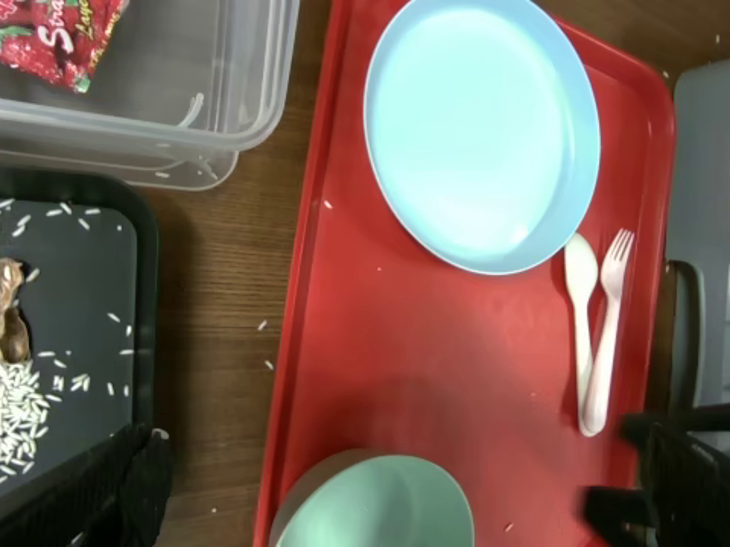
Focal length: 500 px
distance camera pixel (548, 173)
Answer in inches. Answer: around 13.7 in
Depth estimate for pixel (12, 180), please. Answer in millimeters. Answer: around 228 mm
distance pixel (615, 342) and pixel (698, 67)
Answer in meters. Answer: around 0.253 m
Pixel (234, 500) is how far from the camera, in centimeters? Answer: around 27.6 cm
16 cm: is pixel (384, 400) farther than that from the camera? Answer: yes
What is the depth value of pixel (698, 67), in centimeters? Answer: around 40.1 cm
